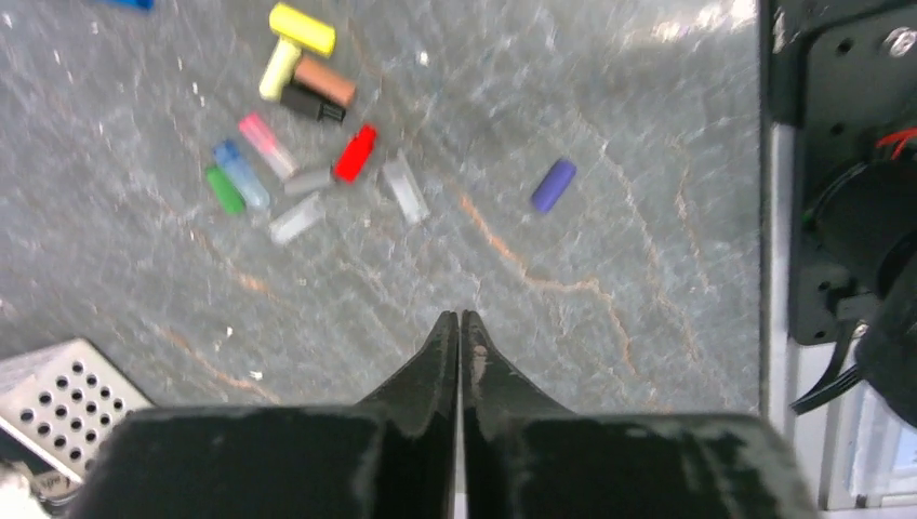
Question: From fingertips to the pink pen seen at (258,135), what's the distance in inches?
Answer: roughly 7.4 inches

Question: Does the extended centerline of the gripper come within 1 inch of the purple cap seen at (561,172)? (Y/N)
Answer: N

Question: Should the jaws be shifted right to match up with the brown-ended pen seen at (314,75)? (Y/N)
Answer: N

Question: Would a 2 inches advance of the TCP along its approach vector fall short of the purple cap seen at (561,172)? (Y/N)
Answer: Y

